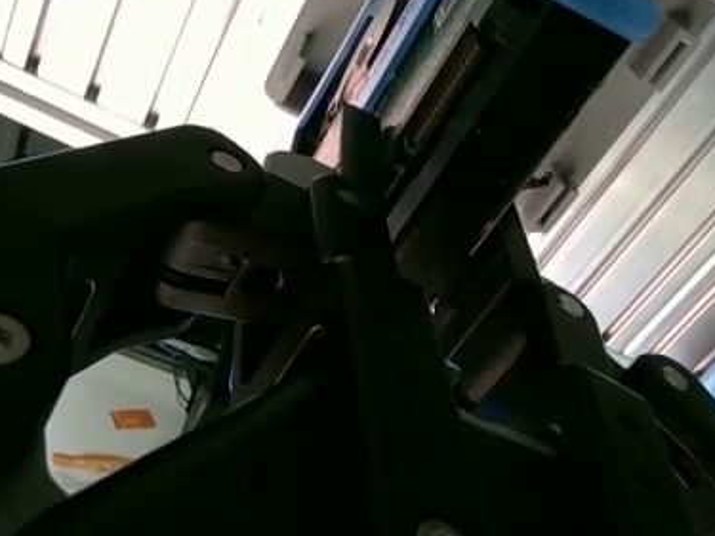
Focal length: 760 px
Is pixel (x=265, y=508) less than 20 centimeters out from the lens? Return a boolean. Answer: true
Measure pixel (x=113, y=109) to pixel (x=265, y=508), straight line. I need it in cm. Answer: 45 centimeters
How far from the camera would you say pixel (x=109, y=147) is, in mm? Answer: 101 millimeters
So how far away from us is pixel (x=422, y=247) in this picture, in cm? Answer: 13 centimeters
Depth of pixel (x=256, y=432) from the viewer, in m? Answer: 0.08 meters
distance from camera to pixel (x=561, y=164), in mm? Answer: 473 millimeters
